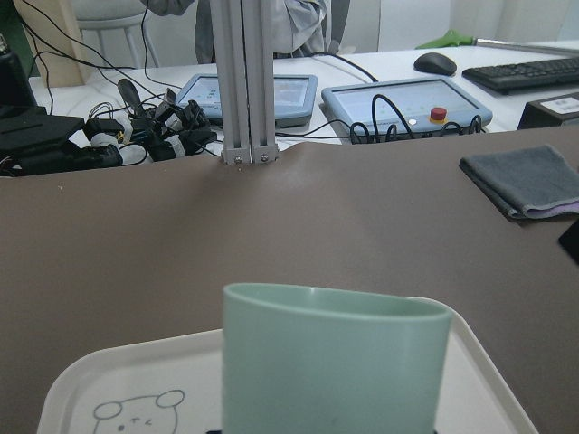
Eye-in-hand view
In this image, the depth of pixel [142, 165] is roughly 54 centimeters.
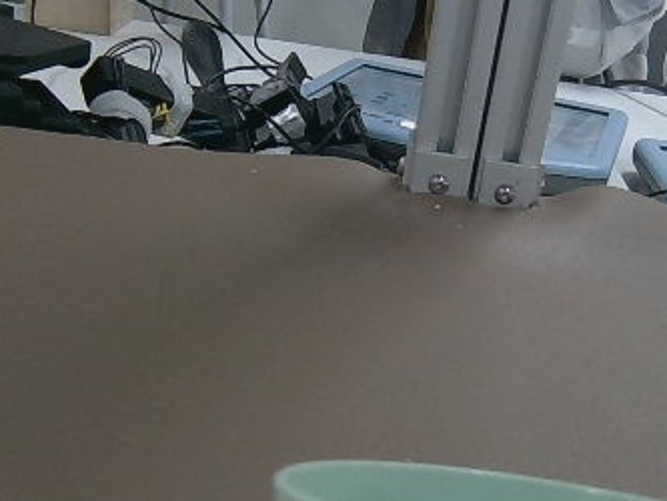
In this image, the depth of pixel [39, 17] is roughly 108 centimeters.
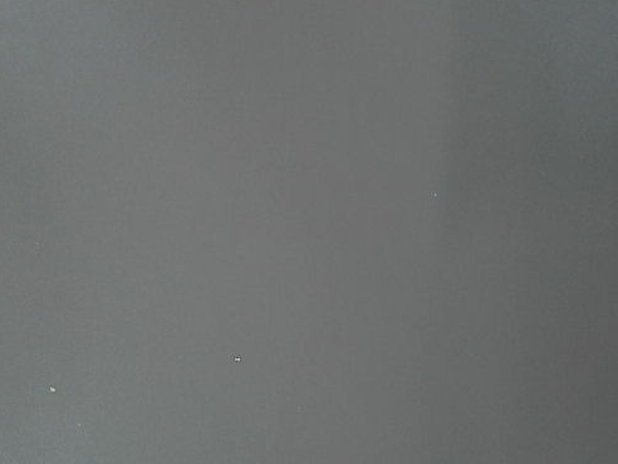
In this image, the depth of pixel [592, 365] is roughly 35 centimeters.
